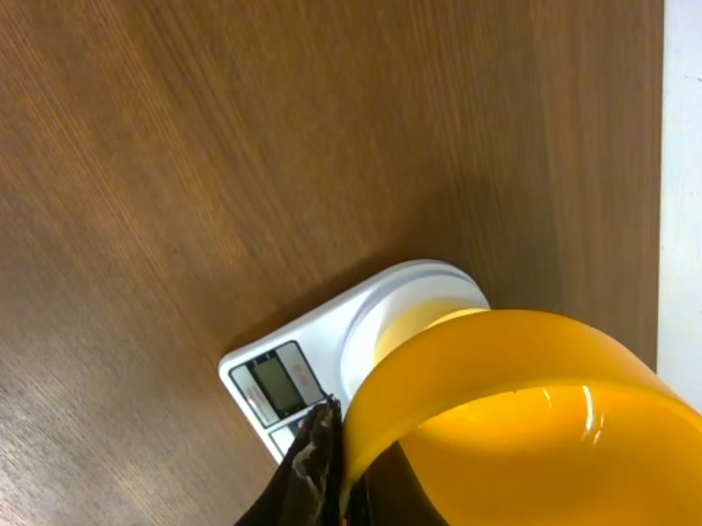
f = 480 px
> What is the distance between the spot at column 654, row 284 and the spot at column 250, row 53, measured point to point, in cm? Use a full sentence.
A straight line from the spot at column 654, row 284 to the spot at column 250, row 53 would be 53.5 centimetres long.
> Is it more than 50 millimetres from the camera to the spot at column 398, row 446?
yes
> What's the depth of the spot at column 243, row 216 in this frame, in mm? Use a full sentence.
The spot at column 243, row 216 is at a depth of 331 millimetres.
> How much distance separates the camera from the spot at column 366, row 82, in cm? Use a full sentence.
The spot at column 366, row 82 is at a depth of 33.3 centimetres.
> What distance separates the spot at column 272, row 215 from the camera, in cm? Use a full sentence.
The spot at column 272, row 215 has a depth from the camera of 33.9 centimetres.
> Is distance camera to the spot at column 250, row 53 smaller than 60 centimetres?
yes
